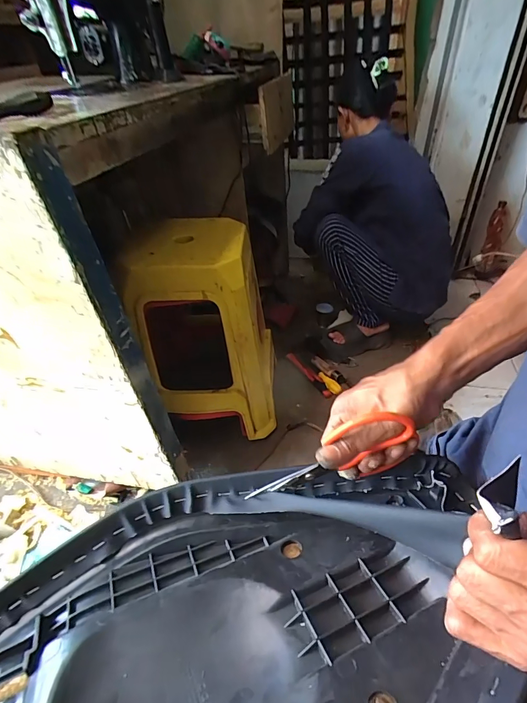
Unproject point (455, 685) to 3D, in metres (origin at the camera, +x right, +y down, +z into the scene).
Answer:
(0.131, 0.229, 0.218)

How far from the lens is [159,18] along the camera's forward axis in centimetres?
90.8

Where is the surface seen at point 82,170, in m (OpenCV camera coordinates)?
(-0.235, -0.233, 0.560)

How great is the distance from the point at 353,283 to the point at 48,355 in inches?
33.97

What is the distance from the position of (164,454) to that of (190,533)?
0.41m

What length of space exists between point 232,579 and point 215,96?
0.96 meters

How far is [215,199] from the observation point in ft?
4.07

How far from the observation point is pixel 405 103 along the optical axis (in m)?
1.74

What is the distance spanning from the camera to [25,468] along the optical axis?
935 millimetres

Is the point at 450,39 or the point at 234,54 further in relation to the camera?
the point at 450,39

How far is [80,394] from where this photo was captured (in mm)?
679

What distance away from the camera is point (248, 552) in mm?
344

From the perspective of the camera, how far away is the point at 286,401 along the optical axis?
1.10 meters

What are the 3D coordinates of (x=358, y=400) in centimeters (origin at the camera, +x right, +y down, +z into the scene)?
(8.9, 4.8, 33.8)

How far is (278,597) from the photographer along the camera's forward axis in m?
0.30

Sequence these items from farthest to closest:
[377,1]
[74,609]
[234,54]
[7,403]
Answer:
1. [377,1]
2. [234,54]
3. [7,403]
4. [74,609]

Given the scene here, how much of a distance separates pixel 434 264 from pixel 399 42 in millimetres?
1268

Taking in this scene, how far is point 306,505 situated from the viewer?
328mm

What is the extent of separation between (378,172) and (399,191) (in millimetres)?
81

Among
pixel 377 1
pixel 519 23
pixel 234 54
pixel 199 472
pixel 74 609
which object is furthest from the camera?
pixel 377 1

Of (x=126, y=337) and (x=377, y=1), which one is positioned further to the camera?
(x=377, y=1)

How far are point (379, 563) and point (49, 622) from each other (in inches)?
11.42

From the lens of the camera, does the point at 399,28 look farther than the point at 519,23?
Yes
